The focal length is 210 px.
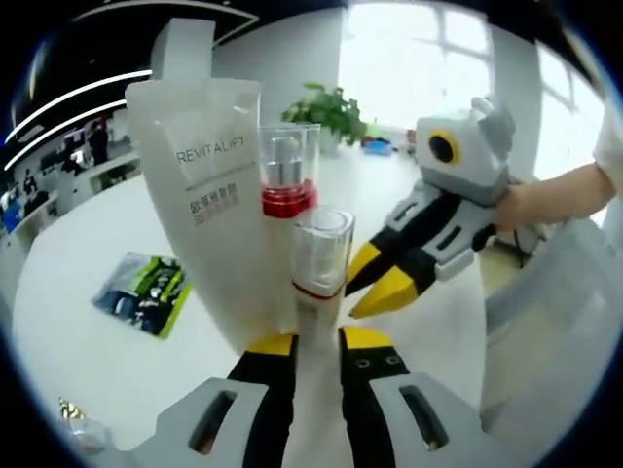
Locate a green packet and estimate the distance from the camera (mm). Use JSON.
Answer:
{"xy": [144, 292], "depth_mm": 181}

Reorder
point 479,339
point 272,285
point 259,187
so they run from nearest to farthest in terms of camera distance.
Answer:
point 259,187
point 272,285
point 479,339

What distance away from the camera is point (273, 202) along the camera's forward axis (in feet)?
0.348

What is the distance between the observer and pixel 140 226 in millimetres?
307

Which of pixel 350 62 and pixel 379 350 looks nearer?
pixel 379 350

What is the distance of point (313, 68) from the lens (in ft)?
6.352

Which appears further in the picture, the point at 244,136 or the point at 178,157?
the point at 244,136

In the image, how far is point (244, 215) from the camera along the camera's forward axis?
8.7 cm

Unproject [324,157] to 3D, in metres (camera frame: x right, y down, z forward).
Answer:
(0.036, -0.325, 0.847)

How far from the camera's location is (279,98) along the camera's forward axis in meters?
2.316

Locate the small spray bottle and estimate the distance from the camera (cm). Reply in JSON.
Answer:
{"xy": [320, 274], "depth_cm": 10.2}

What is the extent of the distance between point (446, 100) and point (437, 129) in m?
2.246

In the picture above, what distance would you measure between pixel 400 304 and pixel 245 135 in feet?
0.437

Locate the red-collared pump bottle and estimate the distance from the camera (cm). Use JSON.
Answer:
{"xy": [284, 185], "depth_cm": 10.9}

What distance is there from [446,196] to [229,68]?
374.7cm

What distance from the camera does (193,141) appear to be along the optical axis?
56 mm

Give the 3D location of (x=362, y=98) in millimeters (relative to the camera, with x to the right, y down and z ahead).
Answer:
(514, -1487, 1908)

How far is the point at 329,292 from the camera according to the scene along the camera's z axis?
0.109m

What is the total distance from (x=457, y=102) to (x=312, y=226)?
236.4 cm

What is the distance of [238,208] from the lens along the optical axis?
0.083 meters
